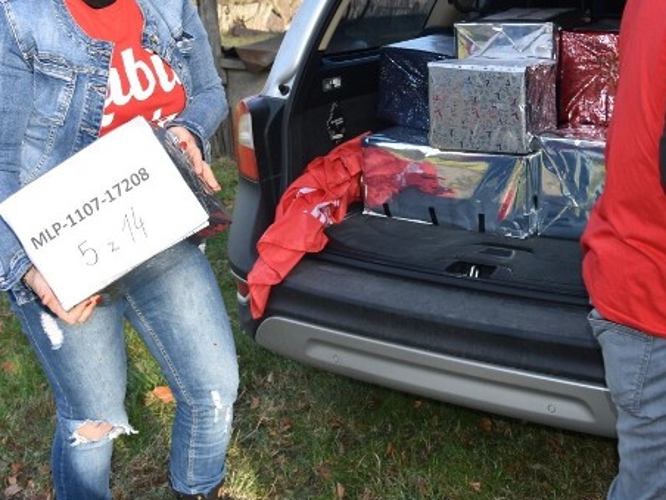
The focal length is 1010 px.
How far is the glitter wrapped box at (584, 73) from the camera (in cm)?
381.8
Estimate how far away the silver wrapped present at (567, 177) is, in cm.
352.9
